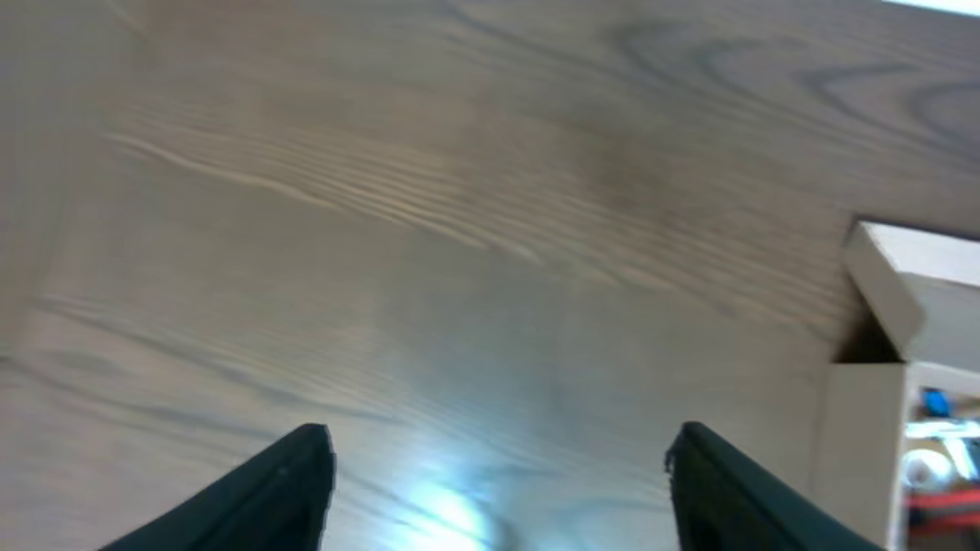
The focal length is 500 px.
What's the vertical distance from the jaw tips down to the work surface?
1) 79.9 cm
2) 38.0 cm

2

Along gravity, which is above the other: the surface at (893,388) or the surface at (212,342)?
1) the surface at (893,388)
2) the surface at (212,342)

1

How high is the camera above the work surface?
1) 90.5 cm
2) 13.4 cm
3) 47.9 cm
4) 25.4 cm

3

